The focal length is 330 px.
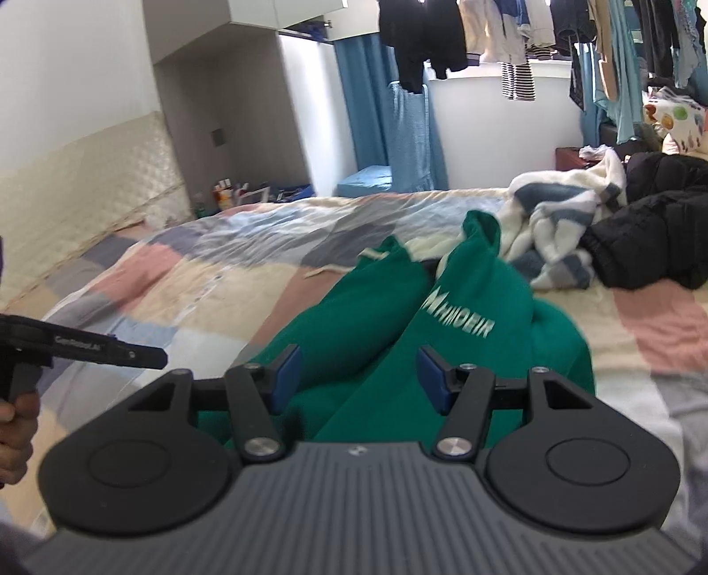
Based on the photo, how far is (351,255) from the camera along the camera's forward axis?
2.217 feet

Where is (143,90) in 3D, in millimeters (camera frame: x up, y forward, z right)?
(785, 1002, -917)

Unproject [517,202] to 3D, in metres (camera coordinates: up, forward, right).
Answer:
(0.144, 0.584, 0.311)

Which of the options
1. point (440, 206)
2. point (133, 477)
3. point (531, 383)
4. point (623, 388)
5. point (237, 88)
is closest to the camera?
point (133, 477)

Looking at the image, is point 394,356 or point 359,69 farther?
point 359,69

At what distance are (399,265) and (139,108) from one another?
1.30 m

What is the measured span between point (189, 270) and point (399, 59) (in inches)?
44.99

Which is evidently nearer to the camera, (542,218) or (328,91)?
(542,218)

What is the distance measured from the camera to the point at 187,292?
68.2cm

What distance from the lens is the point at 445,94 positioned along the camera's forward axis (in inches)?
71.96

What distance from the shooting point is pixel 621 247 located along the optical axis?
1.306 feet

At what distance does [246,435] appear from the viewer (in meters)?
0.06

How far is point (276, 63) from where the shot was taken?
1235 millimetres

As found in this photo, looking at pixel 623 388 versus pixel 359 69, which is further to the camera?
pixel 359 69

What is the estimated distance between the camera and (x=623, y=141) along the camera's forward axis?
970 mm

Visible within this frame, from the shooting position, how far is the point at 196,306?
620 millimetres

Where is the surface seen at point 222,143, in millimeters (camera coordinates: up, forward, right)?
(677, 1486, -703)

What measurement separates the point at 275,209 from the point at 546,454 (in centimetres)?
104.4

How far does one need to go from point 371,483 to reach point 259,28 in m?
1.53

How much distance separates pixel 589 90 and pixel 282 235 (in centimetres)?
151.9

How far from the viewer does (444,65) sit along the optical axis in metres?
1.18

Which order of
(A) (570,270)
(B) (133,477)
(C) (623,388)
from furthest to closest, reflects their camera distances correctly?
(A) (570,270), (C) (623,388), (B) (133,477)

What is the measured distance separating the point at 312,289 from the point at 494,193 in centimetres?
52.1
